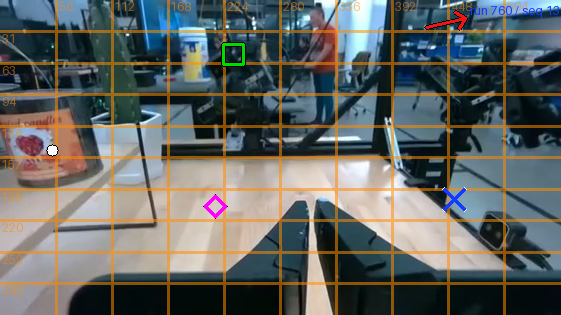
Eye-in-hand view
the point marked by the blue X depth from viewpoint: 247 centimetres
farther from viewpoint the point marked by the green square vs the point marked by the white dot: the point marked by the green square
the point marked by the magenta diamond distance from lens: 54 centimetres
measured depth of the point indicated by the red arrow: 460 centimetres
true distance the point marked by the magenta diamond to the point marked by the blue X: 254 centimetres
